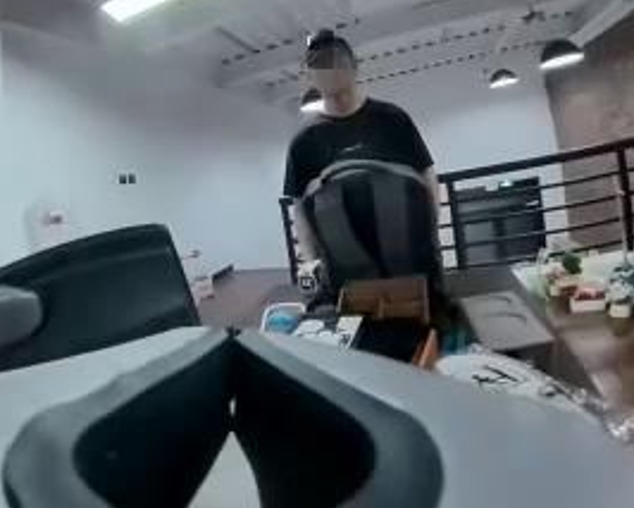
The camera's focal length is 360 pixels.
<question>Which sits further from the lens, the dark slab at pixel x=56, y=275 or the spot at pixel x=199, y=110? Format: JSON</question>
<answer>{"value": "spot at pixel x=199, y=110"}</answer>
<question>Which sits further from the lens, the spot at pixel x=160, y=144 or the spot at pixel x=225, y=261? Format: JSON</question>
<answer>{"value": "spot at pixel x=225, y=261"}</answer>
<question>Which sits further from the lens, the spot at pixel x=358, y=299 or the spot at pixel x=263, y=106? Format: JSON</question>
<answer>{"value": "spot at pixel x=263, y=106"}</answer>
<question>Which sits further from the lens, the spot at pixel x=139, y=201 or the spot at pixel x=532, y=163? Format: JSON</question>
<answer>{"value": "spot at pixel x=139, y=201"}</answer>
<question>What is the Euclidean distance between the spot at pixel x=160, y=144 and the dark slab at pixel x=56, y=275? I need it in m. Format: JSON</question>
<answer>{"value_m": 3.66}</answer>
